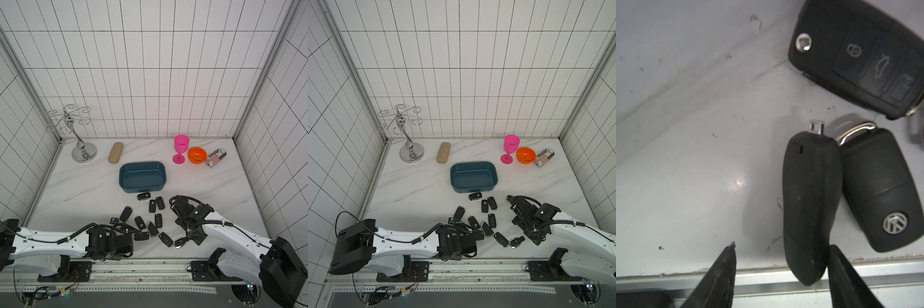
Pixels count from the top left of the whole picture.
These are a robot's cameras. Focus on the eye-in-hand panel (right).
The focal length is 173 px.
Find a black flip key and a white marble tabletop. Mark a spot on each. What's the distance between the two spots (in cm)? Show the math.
Black flip key: at (880, 187), depth ≈ 8.5 cm
White marble tabletop: at (643, 159), depth ≈ 9.9 cm
Offset in the image plane ≈ 12.9 cm
Depth offset = 9.9 - 8.5 = 1.4 cm
Straight-line distance = sqrt(offset in the image plane^2 + depth offset^2) = sqrt(12.9^2 + 1.4^2) = 13.0 cm
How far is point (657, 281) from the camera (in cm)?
13.3
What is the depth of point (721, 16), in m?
0.081
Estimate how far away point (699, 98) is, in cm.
9.1
